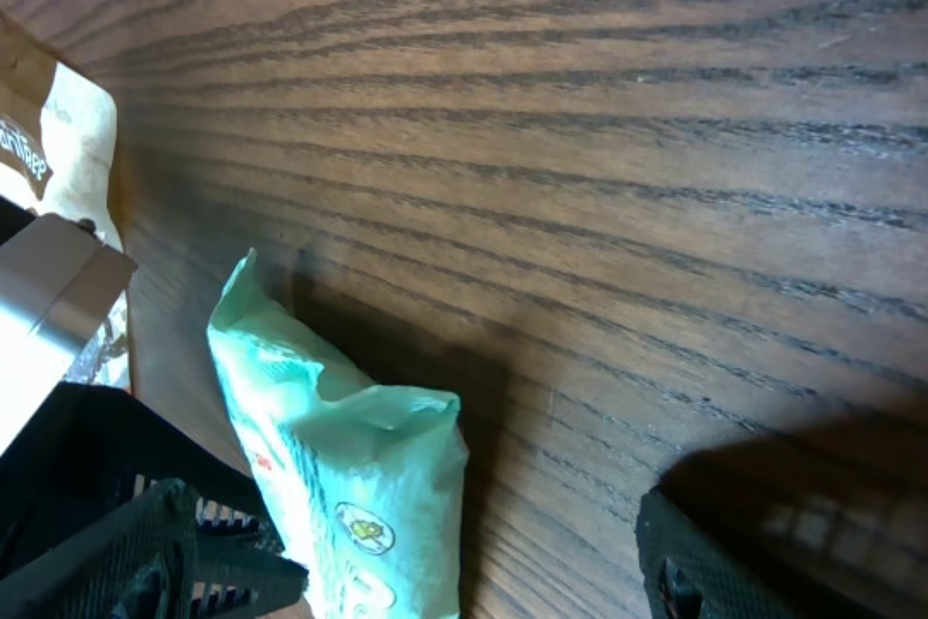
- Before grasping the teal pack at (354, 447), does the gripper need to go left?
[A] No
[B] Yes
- [B] Yes
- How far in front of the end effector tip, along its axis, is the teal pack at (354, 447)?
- 1.4cm
